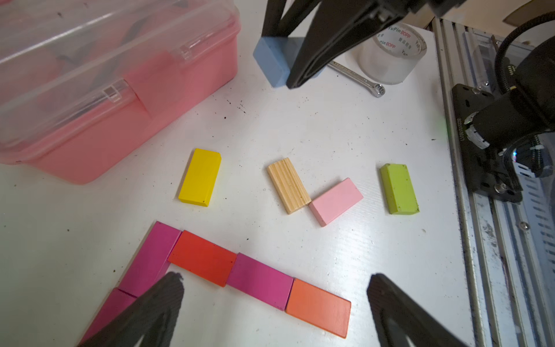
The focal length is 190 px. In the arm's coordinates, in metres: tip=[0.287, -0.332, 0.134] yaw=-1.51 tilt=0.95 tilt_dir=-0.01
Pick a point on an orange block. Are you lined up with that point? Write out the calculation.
Orange block: at (318, 306)
Spot straight below the gripper: (267, 280)
Error right in the picture ≈ 0.050 m
Error up in the picture ≈ -0.020 m
Picture right, in the arm's axes = (cos(yaw), sin(yaw)) = (cos(-1.51), sin(-1.51)) = (0.061, -0.998)
Picture up, in the arm's axes = (-sin(yaw), cos(yaw)) = (0.998, 0.061)
Move = error right × picture right + error up × picture up = 0.050 × (0.061, -0.998) + (-0.020) × (0.998, 0.061) = (-0.017, -0.051) m
Target = tip + move = (0.287, -0.332) + (-0.017, -0.051) = (0.270, -0.383) m
Length of the move = √((-0.017)² + (-0.051)²) = 0.054 m
Lined up (within 0.02 m)? 0.054 ≥ 0.02, so no
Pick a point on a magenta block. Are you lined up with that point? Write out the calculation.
Magenta block: at (259, 280)
Spot straight below the gripper: (267, 280)
Error right in the picture ≈ -0.007 m
Error up in the picture ≈ 0.000 m
Picture right, in the arm's axes = (cos(yaw), sin(yaw)) = (cos(-1.51), sin(-1.51)) = (0.061, -0.998)
Picture up, in the arm's axes = (-sin(yaw), cos(yaw)) = (0.998, 0.061)
Move = error right × picture right + error up × picture up = -0.007 × (0.061, -0.998) + 0.000 × (0.998, 0.061) = (0.000, 0.007) m
Target = tip + move = (0.287, -0.332) + (0.000, 0.007) = (0.287, -0.325) m
Length of the move = √(0.000² + 0.007²) = 0.007 m
Lined up (within 0.02 m)? 0.007 < 0.02, so yes
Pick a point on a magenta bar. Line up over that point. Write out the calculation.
Magenta bar: at (150, 258)
Spot straight below the gripper: (267, 280)
Error right in the picture ≈ -0.110 m
Error up in the picture ≈ 0.019 m
Picture right, in the arm's axes = (cos(yaw), sin(yaw)) = (cos(-1.51), sin(-1.51)) = (0.061, -0.998)
Picture up, in the arm's axes = (-sin(yaw), cos(yaw)) = (0.998, 0.061)
Move = error right × picture right + error up × picture up = -0.110 × (0.061, -0.998) + 0.019 × (0.998, 0.061) = (0.012, 0.111) m
Target = tip + move = (0.287, -0.332) + (0.012, 0.111) = (0.299, -0.221) m
Length of the move = √(0.012² + 0.111²) = 0.112 m
Lined up before the move (within 0.02 m)? 0.112 ≥ 0.02, so no
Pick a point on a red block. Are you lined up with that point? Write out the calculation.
Red block: at (203, 258)
Spot straight below the gripper: (267, 280)
Error right in the picture ≈ -0.063 m
Error up in the picture ≈ 0.019 m
Picture right, in the arm's axes = (cos(yaw), sin(yaw)) = (cos(-1.51), sin(-1.51)) = (0.061, -0.998)
Picture up, in the arm's axes = (-sin(yaw), cos(yaw)) = (0.998, 0.061)
Move = error right × picture right + error up × picture up = -0.063 × (0.061, -0.998) + 0.019 × (0.998, 0.061) = (0.015, 0.064) m
Target = tip + move = (0.287, -0.332) + (0.015, 0.064) = (0.302, -0.268) m
Length of the move = √(0.015² + 0.064²) = 0.066 m
Lined up (within 0.02 m)? 0.066 ≥ 0.02, so no
